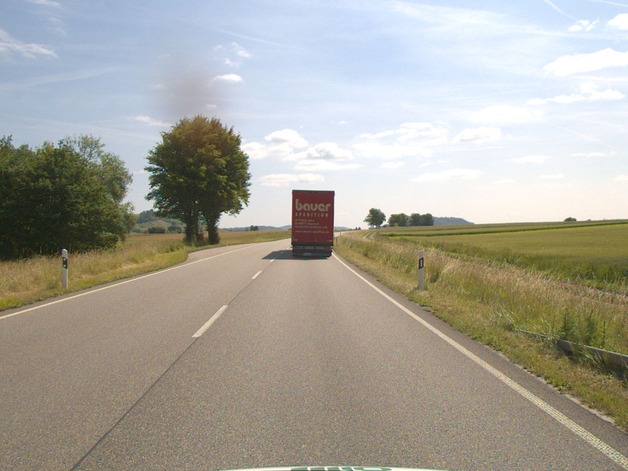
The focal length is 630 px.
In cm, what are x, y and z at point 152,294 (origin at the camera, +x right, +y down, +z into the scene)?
(-405, 140, 1582)

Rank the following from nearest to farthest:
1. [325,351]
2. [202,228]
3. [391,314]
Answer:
[325,351] → [391,314] → [202,228]

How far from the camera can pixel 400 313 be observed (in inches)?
499

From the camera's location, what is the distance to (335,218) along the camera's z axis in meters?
37.6

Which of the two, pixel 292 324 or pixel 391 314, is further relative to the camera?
pixel 391 314

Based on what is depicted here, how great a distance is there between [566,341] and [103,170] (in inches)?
2716

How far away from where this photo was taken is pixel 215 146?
220 feet

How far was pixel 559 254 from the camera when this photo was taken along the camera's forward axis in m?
37.3

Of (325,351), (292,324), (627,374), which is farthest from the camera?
(292,324)

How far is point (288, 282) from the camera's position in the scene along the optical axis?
20.0 meters

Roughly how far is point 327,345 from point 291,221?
1117 inches

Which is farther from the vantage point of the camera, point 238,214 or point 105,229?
point 238,214

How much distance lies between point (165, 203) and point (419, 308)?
63.9 meters

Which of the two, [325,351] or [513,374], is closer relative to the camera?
[513,374]

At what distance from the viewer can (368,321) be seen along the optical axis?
11297mm

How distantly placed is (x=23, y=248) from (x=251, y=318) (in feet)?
187

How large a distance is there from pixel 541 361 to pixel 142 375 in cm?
463

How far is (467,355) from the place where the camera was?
324 inches

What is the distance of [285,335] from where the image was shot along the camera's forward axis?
9.59m

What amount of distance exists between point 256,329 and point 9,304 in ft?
21.1

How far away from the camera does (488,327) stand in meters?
10.2

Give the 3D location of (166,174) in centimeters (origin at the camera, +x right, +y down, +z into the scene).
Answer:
(-1445, -566, 6175)

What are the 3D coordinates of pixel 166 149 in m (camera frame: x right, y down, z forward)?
(-15.37, -8.57, 65.91)
